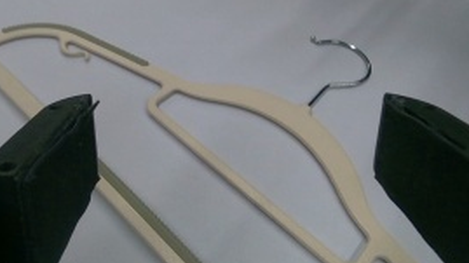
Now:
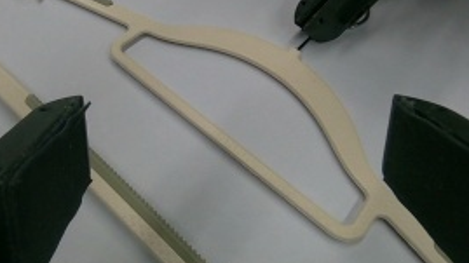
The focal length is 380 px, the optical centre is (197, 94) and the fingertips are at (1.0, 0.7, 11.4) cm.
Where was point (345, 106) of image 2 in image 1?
[350, 157]
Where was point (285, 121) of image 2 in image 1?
[296, 169]
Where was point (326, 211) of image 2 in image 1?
[333, 251]
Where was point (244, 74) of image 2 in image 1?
[261, 127]
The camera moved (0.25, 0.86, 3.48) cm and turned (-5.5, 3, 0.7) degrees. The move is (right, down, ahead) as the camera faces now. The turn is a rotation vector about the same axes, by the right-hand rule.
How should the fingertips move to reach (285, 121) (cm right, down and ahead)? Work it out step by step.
In image 1: (296, 169)
Lens distortion: small, but the point shifts too little to triangulate reliably
Estimated depth: about 19.0 cm
Right of the camera = (x - centre x) * depth / focal length = (285 - 197) * 19.0 / 380 = 4.4 cm
Down from the camera = (y - centre y) * depth / focal length = (121 - 94) * 19.0 / 380 = 1.4 cm
From the fingertips = (right, down, depth) - fingertips = (4.4, 1.4, 19.0) - (1.0, 0.7, 11.4) = (3.4, 0.7, 7.6) cm
If I closed now, would that point be between the fingertips? no
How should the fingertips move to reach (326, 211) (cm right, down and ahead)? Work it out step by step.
In image 1: (333, 251)
Lens distortion: small
Corrected for the turn = (333, 251) rotated by (5.5, -3, -0.7) degrees = (308, 206)
Parallax in x = 308 - 326 = -18 px
Pixels from centre = 308 - 197 = 111 px
Depth = (focal length * move right - pixels from centre * move ahead) / parallax = (380 * 0.25 - 111 * 3.48) / (-18) = (95 - 386.28) / (-18) = -291.28 / (-18) = 16.2 cm
Right of the camera = (x - centre x) * depth / focal length = (326 - 197) * 16.2 / 380 = 5.5 cm
Down from the camera = (y - centre y) * depth / focal length = (211 - 94) * 16.2 / 380 = 5.0 cm
From the fingertips = (right, down, depth) - fingertips = (5.5, 5.0, 16.2) - (1.0, 0.7, 11.4) = (4.5, 4.3, 4.8) cm
If I closed now, would that point be between the fingertips? no
